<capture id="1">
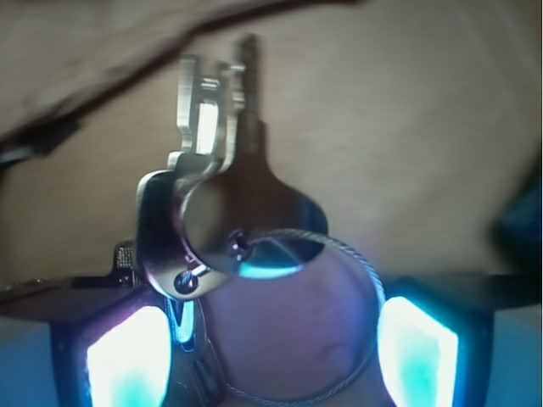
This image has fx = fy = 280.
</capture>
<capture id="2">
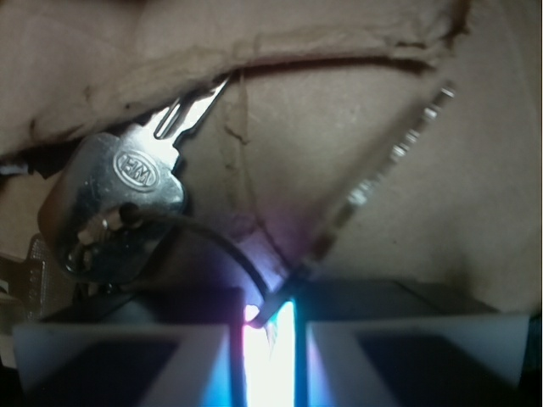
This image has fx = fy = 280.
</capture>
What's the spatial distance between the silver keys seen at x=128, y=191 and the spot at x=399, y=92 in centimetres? approx 5.6 cm
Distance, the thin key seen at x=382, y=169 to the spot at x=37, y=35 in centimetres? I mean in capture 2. Looks like 7.3 cm.
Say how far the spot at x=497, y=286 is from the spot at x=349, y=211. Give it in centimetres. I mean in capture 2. Close to 3.7 cm.
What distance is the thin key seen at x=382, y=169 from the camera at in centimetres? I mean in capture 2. About 5.3 cm from the camera.
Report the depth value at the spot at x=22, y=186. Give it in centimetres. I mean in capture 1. Looks like 6.1 cm.
